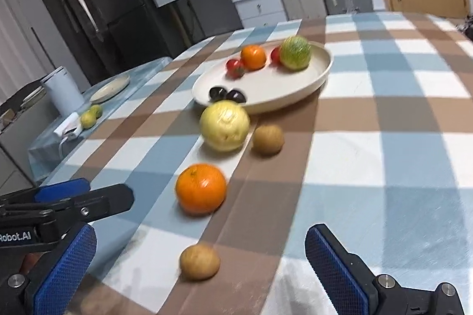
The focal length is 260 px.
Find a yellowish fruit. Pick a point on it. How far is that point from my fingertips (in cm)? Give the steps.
Where the fingertips would meet: pixel (201, 226), depth ≈ 12.9 cm
Yellowish fruit: pixel (224, 122), depth ≈ 23.1 cm
Ahead = object depth - fingertip depth = 23.1 - 12.9 = 10.2 cm
Right of the fingertips ≈ 2.1 cm
Down from the fingertips ≈ -6.7 cm
Straight-line distance = sqrt(ahead^2 + right^2 + down^2) = sqrt(10.2^2 + 2.1^2 + (-6.7)^2) = 12.4 cm
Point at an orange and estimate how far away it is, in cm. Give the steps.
Location: (200, 188)
Edge pixels: (200, 163), (200, 215)
Apparent size = 215 - 163 = 52 px
Actual size ≈ 4.1 cm
Depth = focal length * actual size / apparent size = 260 * 4.1 / 52 = 20.5 cm
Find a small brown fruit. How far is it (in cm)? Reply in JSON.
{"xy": [198, 261], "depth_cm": 15.1}
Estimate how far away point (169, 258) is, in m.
0.186
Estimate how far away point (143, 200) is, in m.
0.254
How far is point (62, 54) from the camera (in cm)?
281.9
